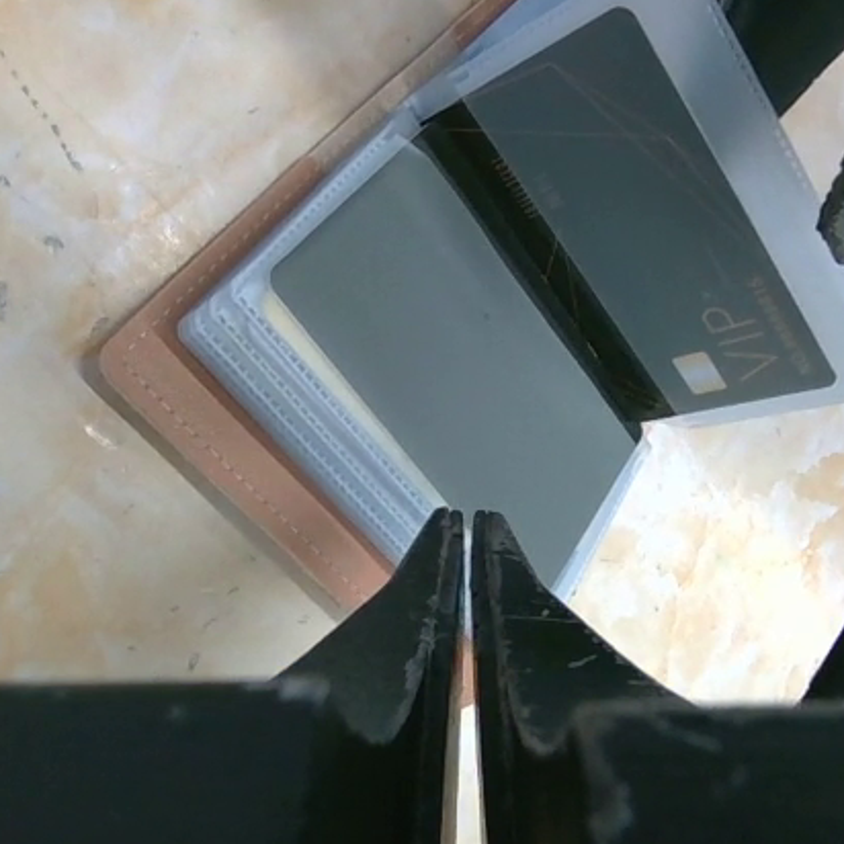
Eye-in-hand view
> If a robot told to pick up whichever of the dark grey card located at (396, 285) or the black card located at (570, 148) is on the right grabbed the wrong one, which did it grab?
the dark grey card
> If the dark grey card located at (396, 285) and the black card located at (570, 148) swapped places, on which side of the dark grey card located at (396, 285) would the black card located at (570, 148) then be in the image, right or left?
left
